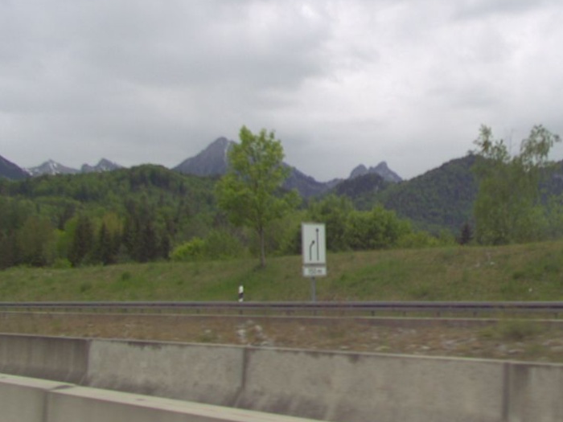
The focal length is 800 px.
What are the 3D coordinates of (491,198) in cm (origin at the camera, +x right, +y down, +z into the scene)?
(982, -58, 3684)

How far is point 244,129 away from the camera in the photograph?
4203 centimetres

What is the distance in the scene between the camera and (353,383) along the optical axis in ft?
26.0

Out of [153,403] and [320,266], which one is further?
[320,266]

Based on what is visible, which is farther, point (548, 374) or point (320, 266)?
point (320, 266)

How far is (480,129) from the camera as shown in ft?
124

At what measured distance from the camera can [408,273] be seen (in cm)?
3315

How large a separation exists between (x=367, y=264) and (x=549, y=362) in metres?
30.2

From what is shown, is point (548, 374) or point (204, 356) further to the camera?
point (204, 356)

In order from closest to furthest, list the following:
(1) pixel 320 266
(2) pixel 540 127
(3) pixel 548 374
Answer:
(3) pixel 548 374 < (1) pixel 320 266 < (2) pixel 540 127

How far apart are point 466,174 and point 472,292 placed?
36.6 feet

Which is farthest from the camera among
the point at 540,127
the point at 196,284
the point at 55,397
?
the point at 196,284

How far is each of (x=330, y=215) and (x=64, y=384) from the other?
34.0m

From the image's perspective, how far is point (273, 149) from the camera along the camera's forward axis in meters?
41.4

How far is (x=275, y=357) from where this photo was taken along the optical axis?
348 inches

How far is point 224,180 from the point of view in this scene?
40.9 meters

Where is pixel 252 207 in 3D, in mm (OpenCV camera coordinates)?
(-1261, -128, 39208)

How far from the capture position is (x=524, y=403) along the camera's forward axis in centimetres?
643

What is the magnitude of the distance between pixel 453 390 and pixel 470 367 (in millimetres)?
256

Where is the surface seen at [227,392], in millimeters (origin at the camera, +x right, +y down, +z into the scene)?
(-618, 2048, 9290)

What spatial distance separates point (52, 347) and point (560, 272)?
1992cm

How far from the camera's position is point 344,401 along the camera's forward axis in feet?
26.0

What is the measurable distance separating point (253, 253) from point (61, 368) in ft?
126
